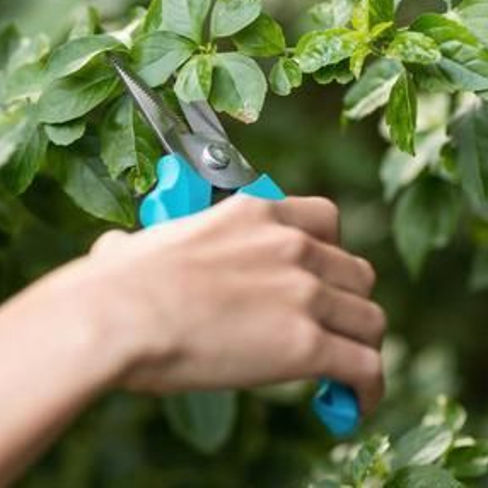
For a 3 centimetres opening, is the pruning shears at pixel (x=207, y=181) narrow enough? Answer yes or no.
no
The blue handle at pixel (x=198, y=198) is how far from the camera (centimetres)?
79.8 centimetres
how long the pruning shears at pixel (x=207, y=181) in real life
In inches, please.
6.8 inches
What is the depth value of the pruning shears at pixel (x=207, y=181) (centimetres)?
80.4 centimetres
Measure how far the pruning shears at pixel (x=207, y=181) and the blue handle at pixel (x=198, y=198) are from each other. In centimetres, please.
1.0 centimetres
